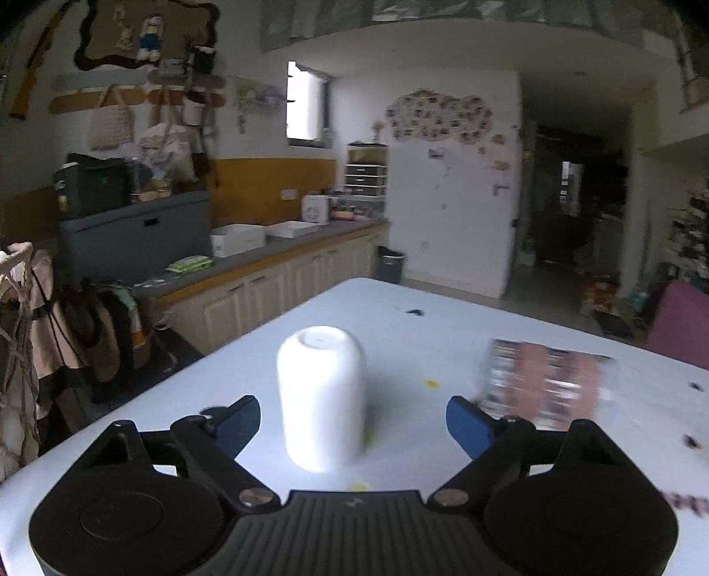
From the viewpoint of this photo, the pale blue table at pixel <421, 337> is 45.3 cm away.
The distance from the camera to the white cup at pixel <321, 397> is 21.8 cm.
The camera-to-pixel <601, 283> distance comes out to 220.0 cm.
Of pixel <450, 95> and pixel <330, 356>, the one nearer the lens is pixel <330, 356>.
